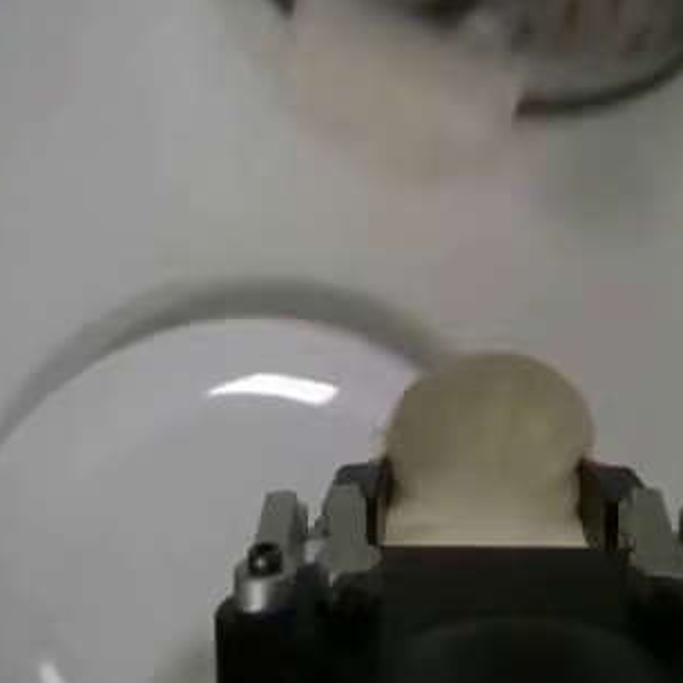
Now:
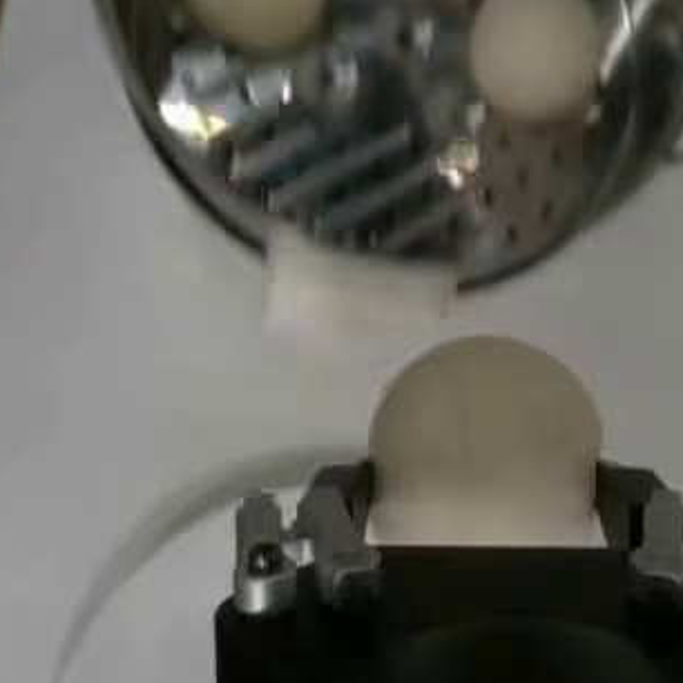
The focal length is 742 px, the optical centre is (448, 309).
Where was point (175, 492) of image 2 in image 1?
[137, 297]
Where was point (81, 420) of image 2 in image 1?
[39, 194]
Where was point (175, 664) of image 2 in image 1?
[110, 484]
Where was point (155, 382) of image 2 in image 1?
[132, 168]
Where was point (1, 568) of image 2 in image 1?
out of view
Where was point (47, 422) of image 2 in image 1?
[0, 189]
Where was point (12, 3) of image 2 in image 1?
out of view
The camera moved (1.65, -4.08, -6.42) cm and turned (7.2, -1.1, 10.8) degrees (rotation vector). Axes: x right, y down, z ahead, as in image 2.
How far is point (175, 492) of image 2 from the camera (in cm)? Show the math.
Match in image 1: (137, 297)
Lens distortion: small
Corrected for the turn = (137, 297) rotated by (-7.2, 1.1, -10.8) degrees = (162, 447)
Shift in y = 447 - 492 = -45 px
Pixels from centre = 447 - 309 = 138 px
Depth = (focal length × move down - pixels from centre × move ahead) / shift = (742 × (-4.08) - 138 × (-6.42)) / (-45) = (-3027.36 - (-885.96)) / (-45) = -2141.4 / (-45) = 47.6 cm
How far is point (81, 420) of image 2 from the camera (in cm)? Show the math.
Match in image 1: (39, 194)
Lens distortion: small
Corrected for the turn = (39, 194) rotated by (-7.2, 1.1, -10.8) degrees = (54, 364)
Shift in y = 364 - 420 = -56 px
Pixels from centre = 364 - 309 = 55 px
Depth = (focal length × move down - pixels from centre × move ahead) / shift = (742 × (-4.08) - 55 × (-6.42)) / (-56) = (-3027.36 - (-353.1)) / (-56) = -2674.26 / (-56) = 47.8 cm
